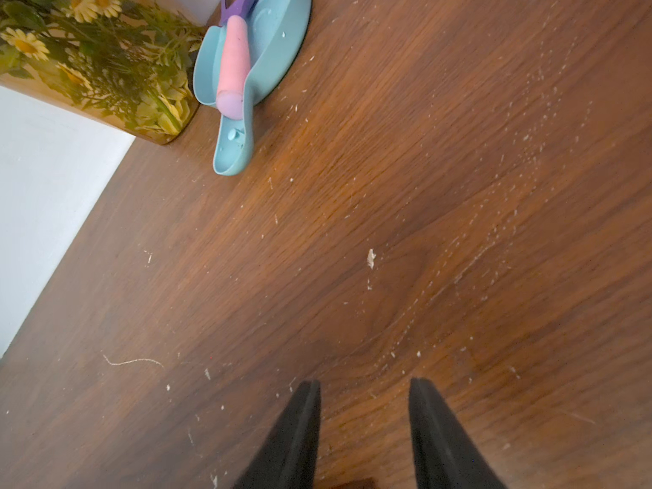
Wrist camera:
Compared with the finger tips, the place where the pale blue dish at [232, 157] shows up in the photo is higher.
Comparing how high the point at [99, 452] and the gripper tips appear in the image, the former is lower.
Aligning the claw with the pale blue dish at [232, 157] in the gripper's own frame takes 10 cm left and 4 cm up.
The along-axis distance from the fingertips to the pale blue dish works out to 16 cm.
